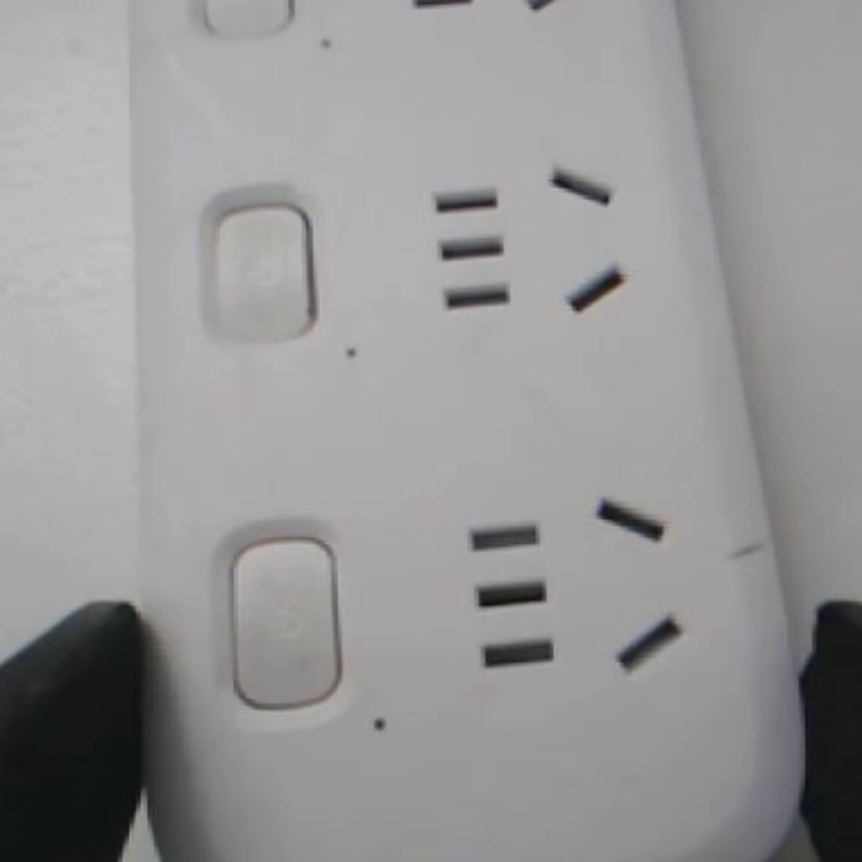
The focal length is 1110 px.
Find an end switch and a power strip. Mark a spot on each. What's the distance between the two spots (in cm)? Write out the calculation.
End switch: at (286, 615), depth ≈ 11.4 cm
Power strip: at (475, 799), depth ≈ 11.0 cm
Gap in the image plane ≈ 2.6 cm
Depth gap = 11.4 - 11.0 = 0.4 cm
Distance = sqrt(gap in the image plane^2 + depth gap^2) = sqrt(2.6^2 + 0.4^2) = 2.6 cm
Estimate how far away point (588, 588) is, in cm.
11.5
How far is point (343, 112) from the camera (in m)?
0.128
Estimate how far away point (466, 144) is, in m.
0.127
